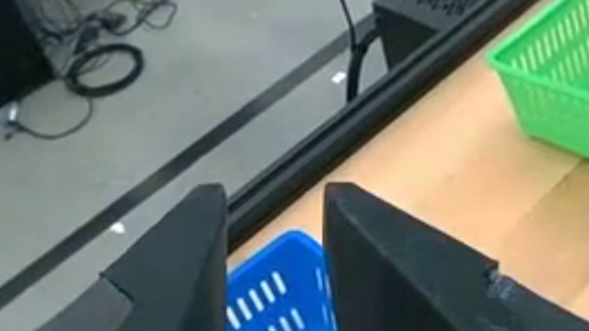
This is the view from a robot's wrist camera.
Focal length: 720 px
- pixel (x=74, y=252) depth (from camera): 6 feet.
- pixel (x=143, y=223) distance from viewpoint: 6 feet.
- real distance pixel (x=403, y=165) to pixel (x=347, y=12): 6 feet.
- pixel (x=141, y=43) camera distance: 8 feet.
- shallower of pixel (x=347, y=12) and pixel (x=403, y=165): Pixel (x=403, y=165).
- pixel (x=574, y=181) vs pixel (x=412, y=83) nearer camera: Pixel (x=574, y=181).
